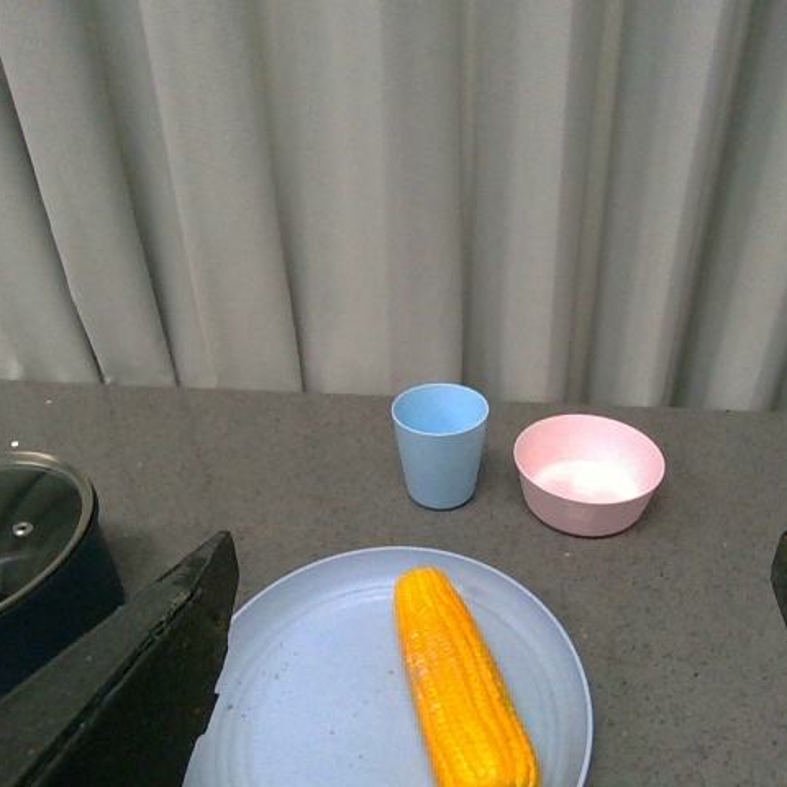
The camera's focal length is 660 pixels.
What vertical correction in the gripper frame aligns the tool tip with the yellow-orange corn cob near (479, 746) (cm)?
You'd move 22.9 cm down.

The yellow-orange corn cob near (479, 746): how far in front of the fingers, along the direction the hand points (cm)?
About 11.1 cm.

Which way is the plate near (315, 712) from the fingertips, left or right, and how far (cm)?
Just about 8.0 cm to the left.

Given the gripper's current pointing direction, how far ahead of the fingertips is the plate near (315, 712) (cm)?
16.1 cm or so.

